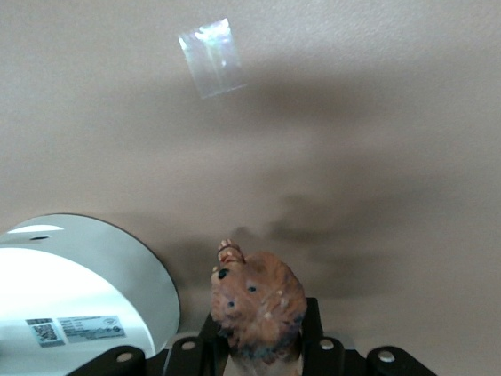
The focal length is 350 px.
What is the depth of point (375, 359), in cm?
10.7
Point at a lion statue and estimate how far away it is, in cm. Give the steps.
Position in the image: (258, 313)
Endpoints: (212, 318), (304, 318)
Apparent size = 304 - 212 = 92 px
Physical size ≈ 3.4 cm
Distance from the camera = focal length * physical size / apparent size = 350 * 3.4 / 92 = 12.9 cm
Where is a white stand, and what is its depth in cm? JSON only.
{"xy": [80, 300], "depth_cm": 17.0}
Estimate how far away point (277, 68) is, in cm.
15.6
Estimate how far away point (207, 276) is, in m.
0.200
